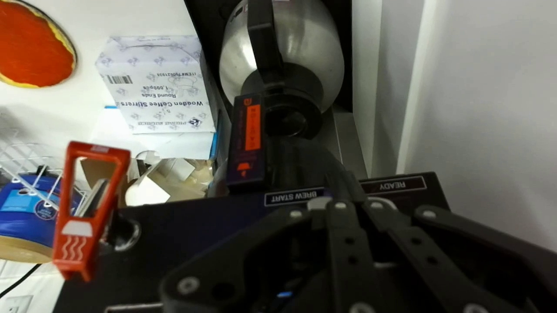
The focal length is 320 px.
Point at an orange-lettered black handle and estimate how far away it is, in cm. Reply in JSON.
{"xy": [248, 139], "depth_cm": 21.3}
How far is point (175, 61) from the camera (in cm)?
44.3
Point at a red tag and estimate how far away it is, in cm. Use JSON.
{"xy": [89, 209], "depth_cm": 15.1}
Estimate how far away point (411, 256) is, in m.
0.091
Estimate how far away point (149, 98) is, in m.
0.492
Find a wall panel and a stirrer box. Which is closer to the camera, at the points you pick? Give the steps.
Wall panel: pixel (479, 87), depth: about 26.1 cm
Stirrer box: pixel (158, 91), depth: about 48.3 cm
Compare the depths: 26.1 < 48.3
Closer: wall panel
